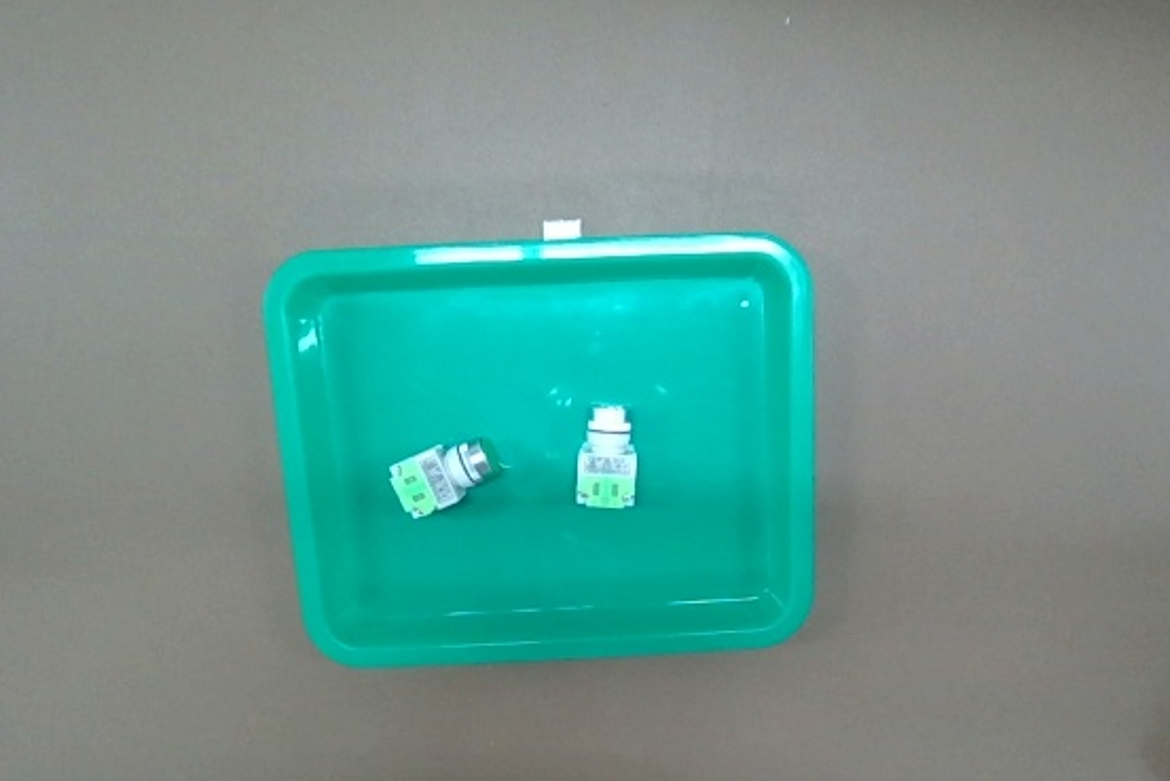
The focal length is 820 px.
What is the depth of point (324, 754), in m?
0.582
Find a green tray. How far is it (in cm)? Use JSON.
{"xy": [405, 348], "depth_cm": 52.8}
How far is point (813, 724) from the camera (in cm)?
59.0
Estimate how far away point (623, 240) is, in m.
0.495
